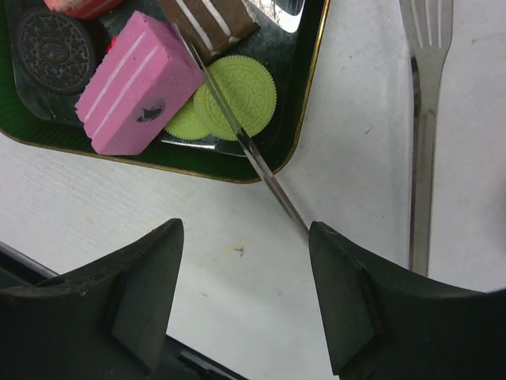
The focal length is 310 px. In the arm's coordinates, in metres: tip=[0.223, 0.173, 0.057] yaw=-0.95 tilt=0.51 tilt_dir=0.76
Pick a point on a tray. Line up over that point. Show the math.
Tray: at (285, 45)
Going straight down, the gripper lands at: (253, 186)
Offset right in the image ≈ 0.016 m
Offset up in the image ≈ 0.083 m
Image right, in the arm's axes = (cos(yaw), sin(yaw)) = (cos(-0.95), sin(-0.95)) = (0.582, -0.813)
Image up, in the arm's axes = (-sin(yaw), cos(yaw)) = (0.813, 0.582)
Move = offset right · image right + offset up · image up = 0.016 · (0.582, -0.813) + 0.083 · (0.813, 0.582) = (0.077, 0.035) m
New position = tip + move = (0.223, 0.173) + (0.077, 0.035) = (0.300, 0.208) m
Distance to move = √(0.077² + 0.035²) = 0.085 m
Lined up already (within 0.02 m)? 0.085 ≥ 0.02, so no
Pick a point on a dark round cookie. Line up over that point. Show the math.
Dark round cookie: at (53, 45)
Going straight down, the gripper lands at: (253, 186)
Offset right in the image ≈ -0.106 m
Offset up in the image ≈ 0.082 m
Image right, in the arm's axes = (cos(yaw), sin(yaw)) = (cos(-0.95), sin(-0.95)) = (0.582, -0.813)
Image up, in the arm's axes = (-sin(yaw), cos(yaw)) = (0.813, 0.582)
Move = offset right · image right + offset up · image up = -0.106 · (0.582, -0.813) + 0.082 · (0.813, 0.582) = (0.005, 0.134) m
New position = tip + move = (0.223, 0.173) + (0.005, 0.134) = (0.228, 0.307) m
Distance to move = √(0.005² + 0.134²) = 0.134 m
Lined up already (within 0.02 m)? 0.134 ≥ 0.02, so no
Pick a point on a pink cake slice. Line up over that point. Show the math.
Pink cake slice: at (148, 75)
Going straight down, the gripper lands at: (253, 186)
Offset right in the image ≈ -0.045 m
Offset up in the image ≈ 0.068 m
Image right, in the arm's axes = (cos(yaw), sin(yaw)) = (cos(-0.95), sin(-0.95)) = (0.582, -0.813)
Image up, in the arm's axes = (-sin(yaw), cos(yaw)) = (0.813, 0.582)
Move = offset right · image right + offset up · image up = -0.045 · (0.582, -0.813) + 0.068 · (0.813, 0.582) = (0.029, 0.076) m
New position = tip + move = (0.223, 0.173) + (0.029, 0.076) = (0.252, 0.249) m
Distance to move = √(0.029² + 0.076²) = 0.081 m
Lined up already (within 0.02 m)? 0.081 ≥ 0.02, so no
